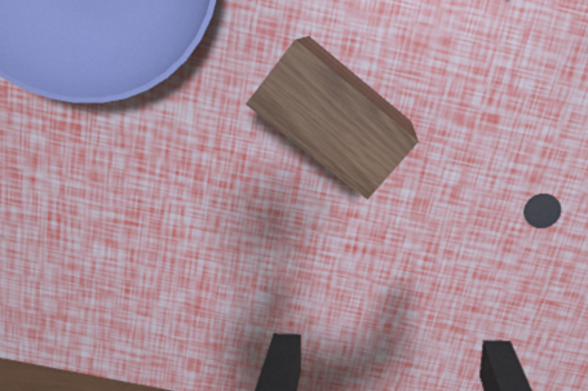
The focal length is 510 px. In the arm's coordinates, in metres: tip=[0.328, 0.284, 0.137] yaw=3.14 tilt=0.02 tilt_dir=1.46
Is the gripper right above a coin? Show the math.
Coin: pixel (542, 210)
Going straight down, the gripper lands at: (383, 201)
Offset right in the picture ~ 0.105 m
Offset up in the picture ~ -0.002 m
Picture right, in the arm's axes = (cos(yaw), sin(yaw)) = (cos(3.14), sin(3.14)) = (-1.000, 0.002)
Picture up, in the arm's axes = (-sin(yaw), cos(yaw)) = (-0.002, -1.000)
Move = offset right * picture right + offset up * picture up = 0.105 * (-1.000, 0.002) + (-0.002) * (-0.002, -1.000) = (-0.105, 0.002) m
Target = tip + move = (0.328, 0.284) + (-0.105, 0.002) = (0.223, 0.286) m
Length of the move = sqrt((-0.105)**2 + 0.002**2) = 0.105 m
Lined up (within 0.02 m)? 0.105 >= 0.02, so no
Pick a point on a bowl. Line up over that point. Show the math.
Bowl: pixel (84, 8)
Going straight down, the gripper lands at: (383, 201)
Offset right in the picture ~ -0.183 m
Offset up in the picture ~ 0.119 m
Picture right, in the arm's axes = (cos(yaw), sin(yaw)) = (cos(3.14), sin(3.14)) = (-1.000, 0.002)
Picture up, in the arm's axes = (-sin(yaw), cos(yaw)) = (-0.002, -1.000)
Move = offset right * picture right + offset up * picture up = -0.183 * (-1.000, 0.002) + 0.119 * (-0.002, -1.000) = (0.183, -0.119) m
Target = tip + move = (0.328, 0.284) + (0.183, -0.119) = (0.511, 0.165) m
Length of the move = sqrt(0.183**2 + (-0.119)**2) = 0.218 m
Lined up before the move (within 0.02 m)? 0.218 >= 0.02, so no
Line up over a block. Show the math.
Block: pixel (334, 116)
Going straight down, the gripper lands at: (383, 201)
Offset right in the picture ~ -0.030 m
Offset up in the picture ~ 0.068 m
Picture right, in the arm's axes = (cos(yaw), sin(yaw)) = (cos(3.14), sin(3.14)) = (-1.000, 0.002)
Picture up, in the arm's axes = (-sin(yaw), cos(yaw)) = (-0.002, -1.000)
Move = offset right * picture right + offset up * picture up = -0.030 * (-1.000, 0.002) + 0.068 * (-0.002, -1.000) = (0.030, -0.068) m
Target = tip + move = (0.328, 0.284) + (0.030, -0.068) = (0.358, 0.216) m
Length of the move = sqrt(0.030**2 + (-0.068)**2) = 0.074 m
Lined up before the move (within 0.02 m)? 0.074 >= 0.02, so no
